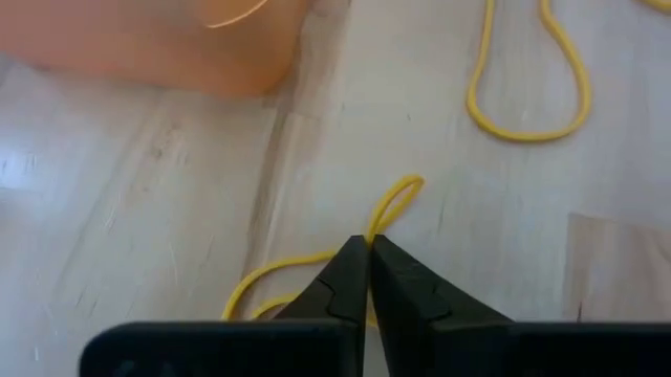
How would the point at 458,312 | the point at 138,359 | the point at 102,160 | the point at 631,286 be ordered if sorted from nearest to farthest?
the point at 138,359
the point at 458,312
the point at 631,286
the point at 102,160

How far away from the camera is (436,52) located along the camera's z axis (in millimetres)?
119

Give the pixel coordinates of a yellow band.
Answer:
(393,204)

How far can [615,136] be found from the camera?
10.5cm

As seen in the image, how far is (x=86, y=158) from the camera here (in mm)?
119

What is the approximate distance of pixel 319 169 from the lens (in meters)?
0.111

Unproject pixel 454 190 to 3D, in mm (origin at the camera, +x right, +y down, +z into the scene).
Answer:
(36, 0, 105)

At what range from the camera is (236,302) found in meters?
0.100

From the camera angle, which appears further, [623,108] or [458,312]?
[623,108]

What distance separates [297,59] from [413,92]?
4.4 cm

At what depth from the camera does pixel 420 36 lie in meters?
0.121

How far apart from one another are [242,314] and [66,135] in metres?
0.094

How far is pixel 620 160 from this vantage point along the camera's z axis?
4.06 inches

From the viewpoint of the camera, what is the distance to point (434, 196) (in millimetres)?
105

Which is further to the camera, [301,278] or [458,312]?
[301,278]

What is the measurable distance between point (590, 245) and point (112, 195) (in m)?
0.152

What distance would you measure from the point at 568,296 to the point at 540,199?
1.13 inches

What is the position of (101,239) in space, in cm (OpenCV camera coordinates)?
(-7.7, 1.6, 10.9)
